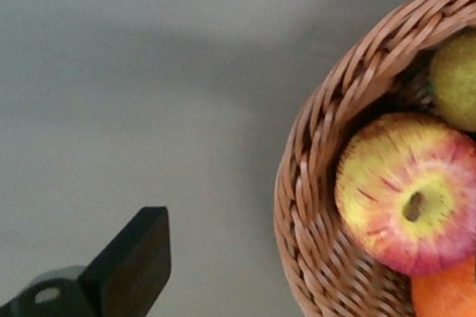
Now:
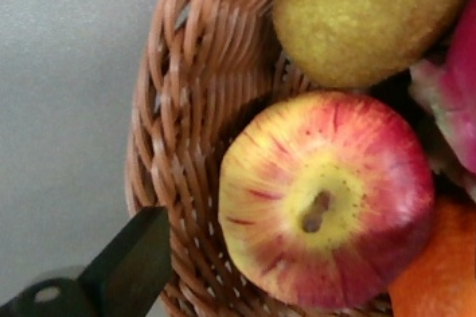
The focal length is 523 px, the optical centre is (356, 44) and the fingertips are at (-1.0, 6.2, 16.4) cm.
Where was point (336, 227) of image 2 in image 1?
[425, 223]
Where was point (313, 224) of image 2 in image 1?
[412, 215]
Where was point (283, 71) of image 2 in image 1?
[413, 86]
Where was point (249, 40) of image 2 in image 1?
[408, 64]
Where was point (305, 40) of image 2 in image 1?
[459, 96]
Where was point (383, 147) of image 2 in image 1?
out of view
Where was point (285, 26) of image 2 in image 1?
[449, 78]
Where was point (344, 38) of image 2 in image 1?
out of view
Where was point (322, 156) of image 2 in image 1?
[435, 174]
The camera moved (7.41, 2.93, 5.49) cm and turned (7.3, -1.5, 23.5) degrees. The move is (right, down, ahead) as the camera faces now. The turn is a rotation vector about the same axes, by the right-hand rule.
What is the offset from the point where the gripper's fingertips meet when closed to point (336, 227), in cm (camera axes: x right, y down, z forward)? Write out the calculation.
Match in image 1: (425, 223)
Lens distortion: small
Without the rotation = (425, 223) rotated by (-7.3, 1.5, -23.5) degrees = (526, 252)
Shift in x = 526 - 336 = 190 px
Pixels from centre = 526 - 356 = 170 px
Depth = (focal length * move right - pixels from centre * move ahead) / shift = (523 * 7.41 - 170 * 5.49) / 190 = (3875.43 - 933.3) / 190 = 2942.13 / 190 = 15.5 cm
Right of the camera = (x - centre x) * depth / focal length = (336 - 356) * 15.5 / 523 = -0.6 cm
Down from the camera = (y - centre y) * depth / focal length = (227 - 44) * 15.5 / 523 = 5.4 cm
Offset = (right, down, depth) - fingertips = (-0.6, 5.4, 15.5) - (-1.0, 6.2, 16.4) = (0.4, -0.8, -0.9) cm
Between the fingers? yes
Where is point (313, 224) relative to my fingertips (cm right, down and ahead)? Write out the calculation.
Match in image 1: (412, 215)
Lens distortion: small
Without the rotation = (412, 215) rotated by (-7.3, 1.5, -23.5) degrees = (510, 249)
Shift in x = 510 - 313 = 197 px
Pixels from centre = 510 - 356 = 154 px
Depth = (focal length * move right - pixels from centre * move ahead) / shift = (523 * 7.41 - 154 * 5.49) / 197 = (3875.43 - 845.46) / 197 = 3029.97 / 197 = 15.4 cm
Right of the camera = (x - centre x) * depth / focal length = (313 - 356) * 15.4 / 523 = -1.3 cm
Down from the camera = (y - centre y) * depth / focal length = (224 - 44) * 15.4 / 523 = 5.3 cm
Offset = (right, down, depth) - fingertips = (-1.3, 5.3, 15.4) - (-1.0, 6.2, 16.4) = (-0.3, -0.9, -1.0) cm
Between the fingers? yes
